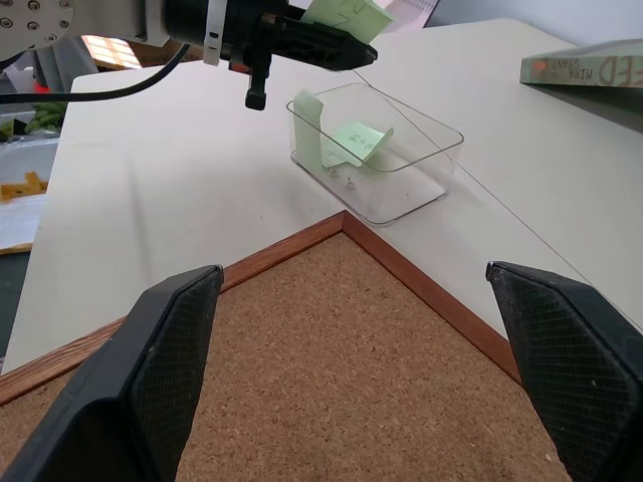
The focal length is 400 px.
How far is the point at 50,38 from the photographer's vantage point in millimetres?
230

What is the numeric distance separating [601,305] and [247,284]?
0.736ft

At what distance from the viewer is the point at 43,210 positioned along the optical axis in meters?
0.366

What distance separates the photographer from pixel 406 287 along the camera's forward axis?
0.270 m

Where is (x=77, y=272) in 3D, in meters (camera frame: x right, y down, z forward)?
(-0.187, 0.024, 0.305)

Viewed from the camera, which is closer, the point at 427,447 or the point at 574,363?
the point at 574,363

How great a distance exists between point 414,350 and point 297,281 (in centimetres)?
8.9

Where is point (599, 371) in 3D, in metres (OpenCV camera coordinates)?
(0.045, 0.021, 0.062)

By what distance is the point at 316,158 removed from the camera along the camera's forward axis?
0.386 meters

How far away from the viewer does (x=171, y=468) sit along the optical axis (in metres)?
0.067

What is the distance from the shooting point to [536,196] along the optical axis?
376 millimetres

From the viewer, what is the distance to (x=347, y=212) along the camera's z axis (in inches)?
13.33

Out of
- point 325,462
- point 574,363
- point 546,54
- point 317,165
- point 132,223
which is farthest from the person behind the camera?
point 546,54

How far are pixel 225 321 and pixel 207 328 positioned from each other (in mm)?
166

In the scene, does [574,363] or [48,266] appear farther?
[48,266]

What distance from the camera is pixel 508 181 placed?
15.58 inches

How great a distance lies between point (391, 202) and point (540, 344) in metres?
0.267

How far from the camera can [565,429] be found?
0.071m

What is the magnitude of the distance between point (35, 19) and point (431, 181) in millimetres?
314

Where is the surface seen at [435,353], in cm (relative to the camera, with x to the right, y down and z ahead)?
(7.0, 6.6, 23.2)

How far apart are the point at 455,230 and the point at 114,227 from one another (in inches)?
11.72

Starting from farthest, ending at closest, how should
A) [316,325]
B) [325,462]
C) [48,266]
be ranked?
[48,266], [316,325], [325,462]

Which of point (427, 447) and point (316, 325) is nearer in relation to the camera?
point (427, 447)
